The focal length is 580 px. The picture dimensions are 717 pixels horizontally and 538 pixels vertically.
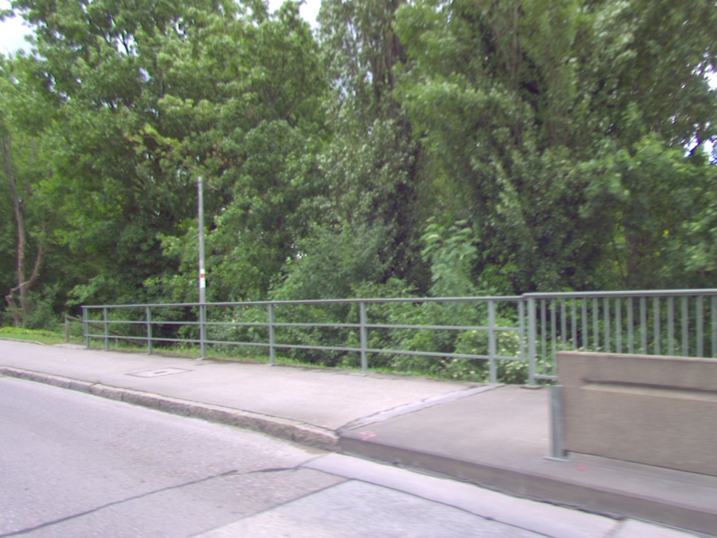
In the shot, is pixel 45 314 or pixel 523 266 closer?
pixel 523 266

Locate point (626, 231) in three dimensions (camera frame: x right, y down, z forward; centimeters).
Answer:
(487, -66, 1025)

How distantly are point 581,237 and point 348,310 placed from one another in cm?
607

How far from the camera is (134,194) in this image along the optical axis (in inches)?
885

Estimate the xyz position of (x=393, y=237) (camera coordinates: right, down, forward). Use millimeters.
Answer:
(950, -783, 15152)

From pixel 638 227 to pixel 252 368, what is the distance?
7.34 metres

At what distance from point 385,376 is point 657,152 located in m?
5.70

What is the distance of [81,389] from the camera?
33.3ft

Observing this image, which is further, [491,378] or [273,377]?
[273,377]

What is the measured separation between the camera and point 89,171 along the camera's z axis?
22889 millimetres

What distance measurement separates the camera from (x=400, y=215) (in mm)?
15992

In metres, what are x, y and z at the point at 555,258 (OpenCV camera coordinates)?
(3.73, -0.20, 10.74)

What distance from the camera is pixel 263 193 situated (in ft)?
57.7

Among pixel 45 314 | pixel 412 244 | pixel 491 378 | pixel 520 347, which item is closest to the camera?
pixel 491 378

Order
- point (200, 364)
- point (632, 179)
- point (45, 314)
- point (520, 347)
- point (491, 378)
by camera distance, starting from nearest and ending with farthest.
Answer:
point (491, 378) < point (520, 347) < point (632, 179) < point (200, 364) < point (45, 314)

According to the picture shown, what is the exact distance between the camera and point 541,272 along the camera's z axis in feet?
35.7

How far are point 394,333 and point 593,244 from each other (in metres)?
4.15

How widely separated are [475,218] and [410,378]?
175 inches

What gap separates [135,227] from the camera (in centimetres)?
2252

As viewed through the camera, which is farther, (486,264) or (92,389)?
(486,264)

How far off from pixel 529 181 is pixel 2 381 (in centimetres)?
1044

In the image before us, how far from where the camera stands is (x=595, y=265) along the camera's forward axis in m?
12.0

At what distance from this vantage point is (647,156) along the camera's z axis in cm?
954
